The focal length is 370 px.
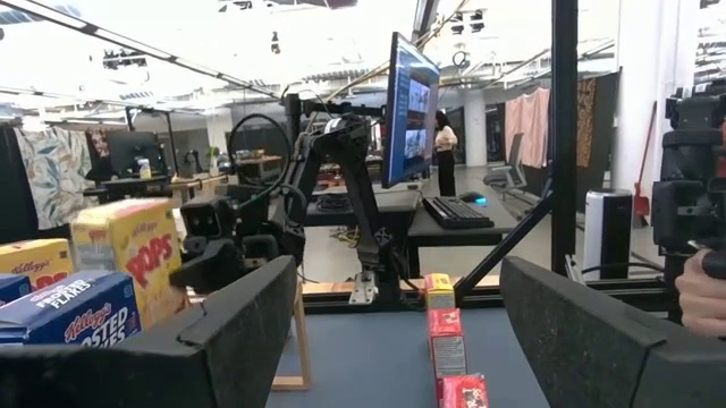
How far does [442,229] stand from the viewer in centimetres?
119.0

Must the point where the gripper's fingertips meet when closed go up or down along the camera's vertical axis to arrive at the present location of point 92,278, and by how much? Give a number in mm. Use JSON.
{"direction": "down", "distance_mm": 24}

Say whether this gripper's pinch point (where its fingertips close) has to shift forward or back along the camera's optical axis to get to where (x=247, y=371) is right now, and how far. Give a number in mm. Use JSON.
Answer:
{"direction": "back", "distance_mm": 35}

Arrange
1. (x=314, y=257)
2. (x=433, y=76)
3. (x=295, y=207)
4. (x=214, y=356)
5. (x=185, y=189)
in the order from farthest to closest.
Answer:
(x=185, y=189)
(x=314, y=257)
(x=433, y=76)
(x=295, y=207)
(x=214, y=356)

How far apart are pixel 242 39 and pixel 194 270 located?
5.05m

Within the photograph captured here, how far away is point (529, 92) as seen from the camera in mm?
4981

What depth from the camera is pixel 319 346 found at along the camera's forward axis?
2.220 feet

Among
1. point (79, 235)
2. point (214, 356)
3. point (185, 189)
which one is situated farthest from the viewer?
point (185, 189)

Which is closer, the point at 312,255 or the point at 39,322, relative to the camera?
the point at 39,322

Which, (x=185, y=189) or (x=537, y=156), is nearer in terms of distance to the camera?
(x=185, y=189)

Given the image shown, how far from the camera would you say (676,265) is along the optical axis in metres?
0.73

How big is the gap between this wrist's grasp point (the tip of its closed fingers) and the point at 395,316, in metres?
0.69

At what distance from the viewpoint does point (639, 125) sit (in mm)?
3723

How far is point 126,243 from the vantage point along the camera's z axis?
305 mm

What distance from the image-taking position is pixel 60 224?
495.6 cm

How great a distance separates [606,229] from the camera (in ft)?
4.67

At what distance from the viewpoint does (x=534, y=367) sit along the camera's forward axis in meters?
0.09

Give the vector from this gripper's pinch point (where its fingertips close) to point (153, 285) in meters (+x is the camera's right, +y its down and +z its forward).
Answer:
(-0.206, 0.052, 0.227)

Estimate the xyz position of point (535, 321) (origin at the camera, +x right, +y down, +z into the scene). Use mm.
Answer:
(41, 27, 88)

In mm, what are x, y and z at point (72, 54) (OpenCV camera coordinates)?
(-3817, -1981, 4709)

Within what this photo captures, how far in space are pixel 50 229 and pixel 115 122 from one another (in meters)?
1.65

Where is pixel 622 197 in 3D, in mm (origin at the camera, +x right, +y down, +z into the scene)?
(995, -38, 1414)

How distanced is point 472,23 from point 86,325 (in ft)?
17.41

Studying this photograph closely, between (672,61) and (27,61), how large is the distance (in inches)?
287.45

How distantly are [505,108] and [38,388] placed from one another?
18.196 feet

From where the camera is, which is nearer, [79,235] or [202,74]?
[79,235]

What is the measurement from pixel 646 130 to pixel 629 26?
1080 mm
